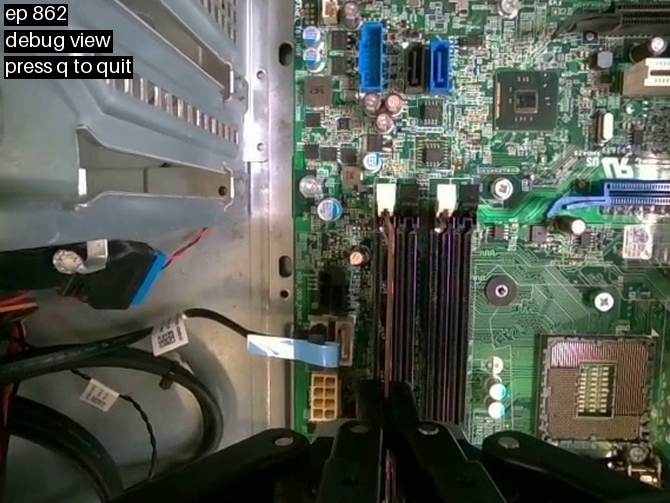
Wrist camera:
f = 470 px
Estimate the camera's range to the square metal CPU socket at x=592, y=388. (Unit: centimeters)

Close to 17.9 cm.

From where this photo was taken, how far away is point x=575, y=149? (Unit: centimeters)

That's 17.2 cm.

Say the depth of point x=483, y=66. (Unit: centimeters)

Looks like 17.2 cm.

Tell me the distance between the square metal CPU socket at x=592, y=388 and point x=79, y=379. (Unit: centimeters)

Just about 21.5 cm.

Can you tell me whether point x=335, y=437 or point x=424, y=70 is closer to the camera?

I'd say point x=335, y=437.

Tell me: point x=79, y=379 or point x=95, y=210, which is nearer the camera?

Should be point x=95, y=210.

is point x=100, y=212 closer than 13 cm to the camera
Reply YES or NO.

YES

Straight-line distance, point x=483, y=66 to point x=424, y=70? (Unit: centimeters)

The distance is about 2.3 cm.

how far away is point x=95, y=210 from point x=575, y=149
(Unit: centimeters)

About 16.3 cm apart.

